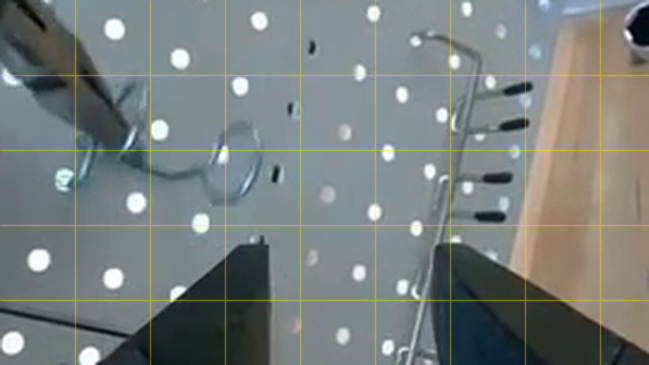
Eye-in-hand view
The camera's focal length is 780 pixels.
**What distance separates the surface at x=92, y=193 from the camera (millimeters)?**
About 237 millimeters.

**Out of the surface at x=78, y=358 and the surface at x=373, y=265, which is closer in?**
The surface at x=78, y=358.

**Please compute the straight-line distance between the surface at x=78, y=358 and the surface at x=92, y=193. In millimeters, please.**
About 50 millimeters.

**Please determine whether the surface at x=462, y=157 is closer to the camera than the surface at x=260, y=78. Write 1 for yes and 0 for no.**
0

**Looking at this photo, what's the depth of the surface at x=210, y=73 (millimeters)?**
About 260 millimeters.

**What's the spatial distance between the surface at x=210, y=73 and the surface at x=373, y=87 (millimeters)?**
About 70 millimeters.

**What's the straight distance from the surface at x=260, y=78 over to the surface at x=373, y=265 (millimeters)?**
About 88 millimeters.

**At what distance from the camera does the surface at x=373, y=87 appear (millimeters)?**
About 301 millimeters.

